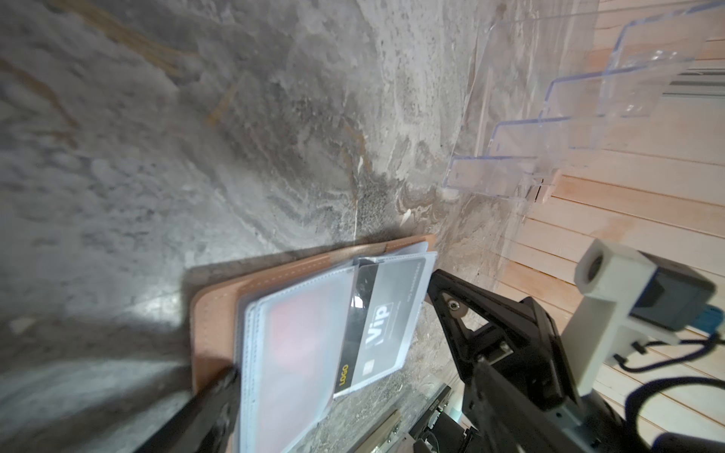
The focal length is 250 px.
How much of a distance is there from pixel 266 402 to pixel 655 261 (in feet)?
0.66

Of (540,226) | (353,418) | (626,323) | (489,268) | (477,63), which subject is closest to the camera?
(626,323)

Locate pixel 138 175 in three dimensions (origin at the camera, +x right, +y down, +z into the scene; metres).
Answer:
(-0.053, -0.013, 0.062)

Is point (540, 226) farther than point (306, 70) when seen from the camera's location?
Yes

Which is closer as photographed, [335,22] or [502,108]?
[335,22]

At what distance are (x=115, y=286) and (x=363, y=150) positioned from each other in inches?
3.81

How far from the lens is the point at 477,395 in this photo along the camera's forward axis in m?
0.09

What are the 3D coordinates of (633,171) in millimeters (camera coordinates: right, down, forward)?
(631, -129, 577)

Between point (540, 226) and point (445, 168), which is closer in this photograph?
point (445, 168)

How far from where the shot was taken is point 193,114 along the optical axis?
66mm

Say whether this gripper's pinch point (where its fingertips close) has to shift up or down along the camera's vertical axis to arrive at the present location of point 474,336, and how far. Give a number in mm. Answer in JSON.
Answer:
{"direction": "down", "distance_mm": 22}

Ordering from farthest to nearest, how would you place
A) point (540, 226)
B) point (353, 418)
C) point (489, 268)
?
point (540, 226) > point (489, 268) > point (353, 418)

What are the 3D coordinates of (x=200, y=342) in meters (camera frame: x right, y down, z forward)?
(-0.052, 0.035, 0.085)

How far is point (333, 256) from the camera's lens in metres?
0.12

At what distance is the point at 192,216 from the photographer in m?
0.07

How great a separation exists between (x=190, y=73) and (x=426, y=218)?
0.532 feet

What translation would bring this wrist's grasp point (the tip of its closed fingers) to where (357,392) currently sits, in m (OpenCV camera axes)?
(0.001, 0.072, 0.112)

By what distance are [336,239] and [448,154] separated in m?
0.11

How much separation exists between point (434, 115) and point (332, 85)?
8.2 centimetres

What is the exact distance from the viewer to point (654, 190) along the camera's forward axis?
557mm

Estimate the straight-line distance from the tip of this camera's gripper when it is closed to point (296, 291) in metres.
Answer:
0.04

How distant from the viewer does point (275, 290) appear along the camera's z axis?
0.334 feet

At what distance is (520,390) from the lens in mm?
163

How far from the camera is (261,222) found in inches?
3.59

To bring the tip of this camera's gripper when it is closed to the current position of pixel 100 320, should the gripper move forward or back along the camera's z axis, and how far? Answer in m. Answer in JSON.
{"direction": "back", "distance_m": 0.029}

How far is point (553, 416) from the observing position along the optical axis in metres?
0.15

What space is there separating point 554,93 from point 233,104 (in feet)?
0.57
